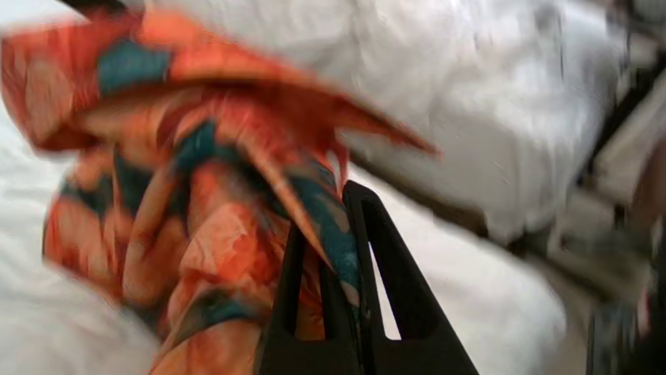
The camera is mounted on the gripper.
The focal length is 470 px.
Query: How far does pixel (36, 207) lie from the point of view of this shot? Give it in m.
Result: approx. 0.551 m
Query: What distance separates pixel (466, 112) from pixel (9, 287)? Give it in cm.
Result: approx. 97.8 cm
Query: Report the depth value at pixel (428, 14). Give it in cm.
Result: approx. 112.4 cm
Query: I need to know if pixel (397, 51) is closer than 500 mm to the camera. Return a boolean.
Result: false
